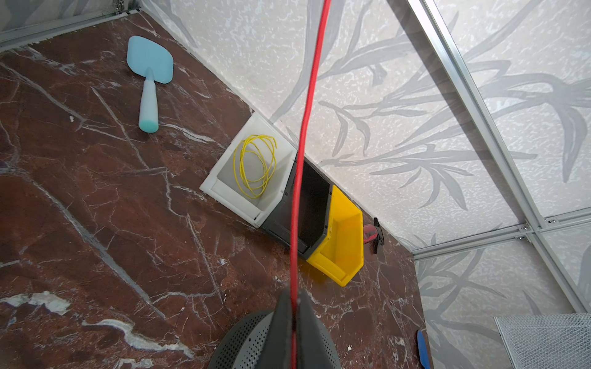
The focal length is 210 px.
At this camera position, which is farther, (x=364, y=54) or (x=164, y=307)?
(x=364, y=54)

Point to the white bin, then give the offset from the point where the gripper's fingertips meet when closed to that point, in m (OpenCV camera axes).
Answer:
[217,188], offset (-0.126, -0.043, 0.249)

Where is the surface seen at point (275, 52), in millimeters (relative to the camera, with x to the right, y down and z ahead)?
(-46, -290, 488)

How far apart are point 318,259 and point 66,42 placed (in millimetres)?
541

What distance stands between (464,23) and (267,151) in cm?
44.8

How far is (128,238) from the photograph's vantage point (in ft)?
0.892

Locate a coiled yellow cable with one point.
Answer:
(255, 166)

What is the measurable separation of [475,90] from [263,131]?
1.451 feet

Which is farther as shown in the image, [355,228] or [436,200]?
[436,200]

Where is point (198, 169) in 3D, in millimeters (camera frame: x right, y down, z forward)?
(-175, -24, 378)

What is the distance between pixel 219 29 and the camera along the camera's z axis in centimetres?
47.6

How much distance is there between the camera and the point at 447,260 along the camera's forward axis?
82.1 centimetres

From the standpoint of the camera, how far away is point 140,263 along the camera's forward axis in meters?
0.270

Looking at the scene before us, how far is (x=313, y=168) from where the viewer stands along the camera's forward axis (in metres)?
0.487

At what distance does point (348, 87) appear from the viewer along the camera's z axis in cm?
51.2

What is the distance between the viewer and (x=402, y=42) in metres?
0.432

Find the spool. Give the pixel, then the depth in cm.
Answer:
(246, 338), 25.6 cm

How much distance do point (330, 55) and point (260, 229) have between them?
39.2 centimetres

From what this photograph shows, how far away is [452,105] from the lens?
49.5 centimetres

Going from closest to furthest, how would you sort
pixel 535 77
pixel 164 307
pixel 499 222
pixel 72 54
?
pixel 164 307 < pixel 72 54 < pixel 535 77 < pixel 499 222
